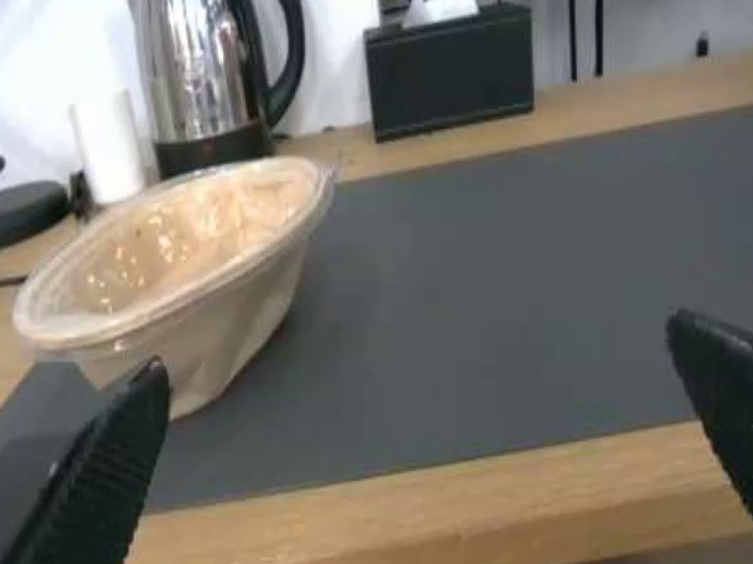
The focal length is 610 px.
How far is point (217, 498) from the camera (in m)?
0.264
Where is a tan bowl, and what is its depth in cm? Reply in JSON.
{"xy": [201, 296], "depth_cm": 27.3}
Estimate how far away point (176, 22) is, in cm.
68.2
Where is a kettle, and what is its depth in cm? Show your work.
Location: (213, 108)
Edge pixels: (137, 47), (303, 22)
Apparent span = sqrt((303 - 137)**2 + (47 - 22)**2) = 168 px
Real span ~ 20.1 cm
Distance = focal length * real span / apparent span = 610 * 20.1 / 168 = 73.0 cm
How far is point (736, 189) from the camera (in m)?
0.436
